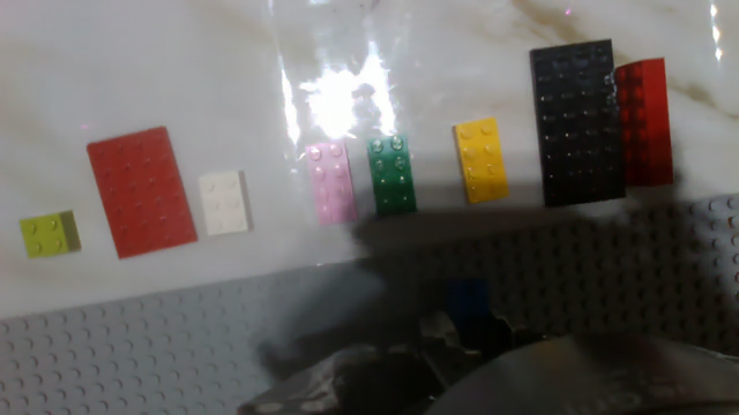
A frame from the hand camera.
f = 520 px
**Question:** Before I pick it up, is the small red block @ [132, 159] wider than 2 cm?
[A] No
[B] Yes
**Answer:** [B]

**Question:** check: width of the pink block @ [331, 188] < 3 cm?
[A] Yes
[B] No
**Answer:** [A]

